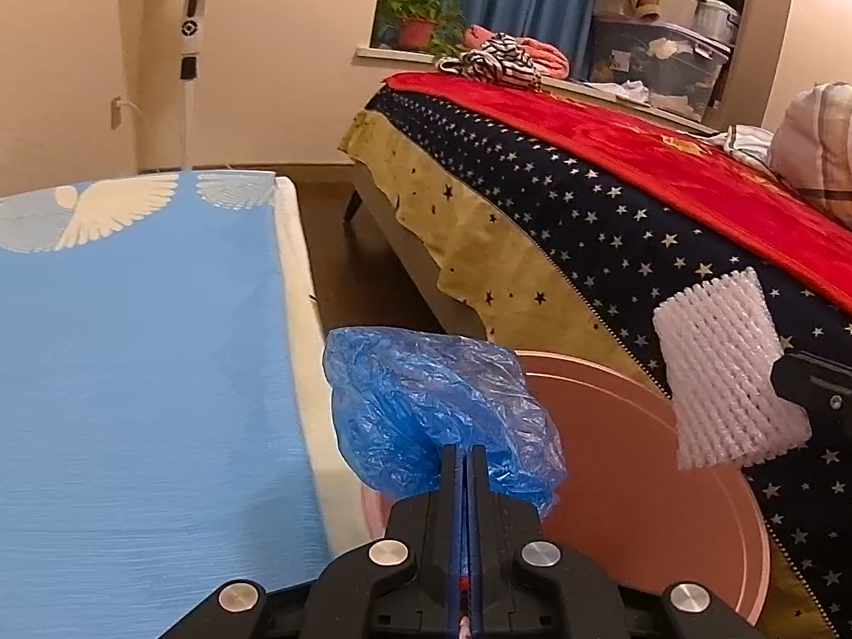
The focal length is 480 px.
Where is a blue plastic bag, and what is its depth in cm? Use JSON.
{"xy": [411, 394], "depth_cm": 13.5}
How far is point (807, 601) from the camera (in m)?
0.211
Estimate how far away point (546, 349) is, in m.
0.472
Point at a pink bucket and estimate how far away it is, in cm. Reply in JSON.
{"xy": [657, 524], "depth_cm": 33.1}
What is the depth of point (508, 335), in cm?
52.3
